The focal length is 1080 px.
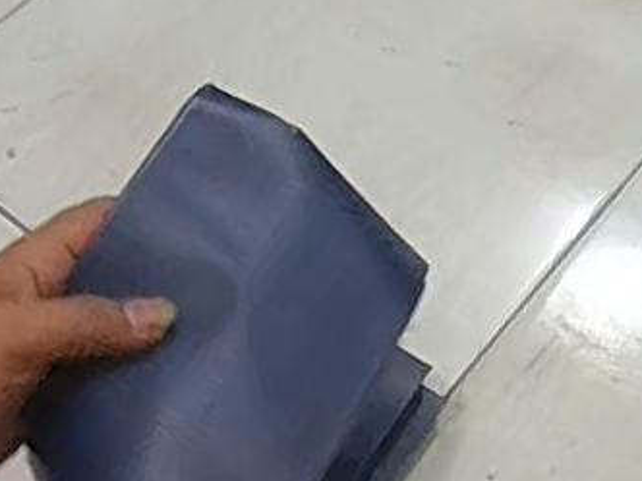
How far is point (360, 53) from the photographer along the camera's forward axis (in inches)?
27.58

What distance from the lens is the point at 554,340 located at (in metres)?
0.60

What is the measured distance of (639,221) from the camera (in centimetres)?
63.4

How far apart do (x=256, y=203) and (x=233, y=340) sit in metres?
0.06

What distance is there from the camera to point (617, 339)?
596mm

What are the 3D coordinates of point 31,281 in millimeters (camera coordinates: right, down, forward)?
(-109, 15, 411)

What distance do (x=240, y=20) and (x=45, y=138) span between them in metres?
0.15

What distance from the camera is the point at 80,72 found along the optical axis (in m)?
0.70

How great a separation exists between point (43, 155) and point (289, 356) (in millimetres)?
323

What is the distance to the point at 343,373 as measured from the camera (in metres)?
0.41

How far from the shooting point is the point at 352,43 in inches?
27.71

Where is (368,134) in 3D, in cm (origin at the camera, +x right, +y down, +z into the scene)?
(3.0, -6.6, 67.2)

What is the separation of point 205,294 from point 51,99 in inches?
12.57

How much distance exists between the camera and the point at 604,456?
564 mm

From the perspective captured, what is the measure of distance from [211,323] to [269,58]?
0.31 m

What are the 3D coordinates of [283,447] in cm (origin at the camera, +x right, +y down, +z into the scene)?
(-1.4, 7.6, 39.8)

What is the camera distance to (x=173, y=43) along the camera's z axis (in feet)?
2.32

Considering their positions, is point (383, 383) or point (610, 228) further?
point (610, 228)

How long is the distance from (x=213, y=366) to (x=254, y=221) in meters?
0.06
